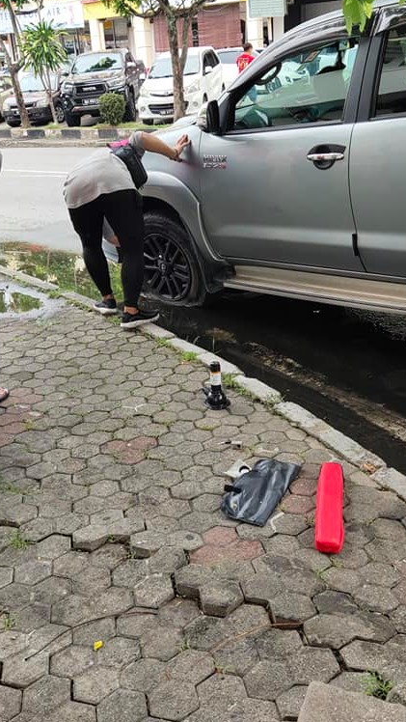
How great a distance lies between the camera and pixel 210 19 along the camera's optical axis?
2964 cm

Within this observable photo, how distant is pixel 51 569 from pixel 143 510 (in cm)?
48

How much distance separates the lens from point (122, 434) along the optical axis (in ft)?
12.3

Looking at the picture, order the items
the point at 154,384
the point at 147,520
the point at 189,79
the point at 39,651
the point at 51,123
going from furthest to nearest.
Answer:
the point at 51,123 → the point at 189,79 → the point at 154,384 → the point at 147,520 → the point at 39,651

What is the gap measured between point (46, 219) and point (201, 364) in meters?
6.00

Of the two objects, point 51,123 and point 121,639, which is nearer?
point 121,639

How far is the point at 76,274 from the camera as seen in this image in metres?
7.28

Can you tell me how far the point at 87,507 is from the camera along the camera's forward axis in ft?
10.3

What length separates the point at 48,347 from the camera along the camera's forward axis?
5008 millimetres

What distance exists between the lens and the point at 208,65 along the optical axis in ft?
62.6

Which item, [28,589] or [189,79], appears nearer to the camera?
[28,589]

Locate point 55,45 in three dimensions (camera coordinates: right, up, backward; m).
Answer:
(-4.24, 9.04, -20.59)

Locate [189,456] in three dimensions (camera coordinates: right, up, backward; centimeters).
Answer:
(-6, -45, -351)

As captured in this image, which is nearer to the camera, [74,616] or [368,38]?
[74,616]

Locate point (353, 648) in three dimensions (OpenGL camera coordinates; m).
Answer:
(0.47, -0.90, -2.34)

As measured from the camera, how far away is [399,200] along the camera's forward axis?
3.91 metres

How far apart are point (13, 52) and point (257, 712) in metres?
25.6

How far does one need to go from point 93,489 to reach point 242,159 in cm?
243

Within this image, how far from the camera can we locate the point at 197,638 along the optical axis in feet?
7.95

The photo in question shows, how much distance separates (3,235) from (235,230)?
5216 millimetres

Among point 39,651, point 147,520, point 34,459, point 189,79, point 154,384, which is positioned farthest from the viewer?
point 189,79

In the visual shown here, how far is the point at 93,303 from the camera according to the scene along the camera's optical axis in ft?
19.1

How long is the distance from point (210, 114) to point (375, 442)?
237cm
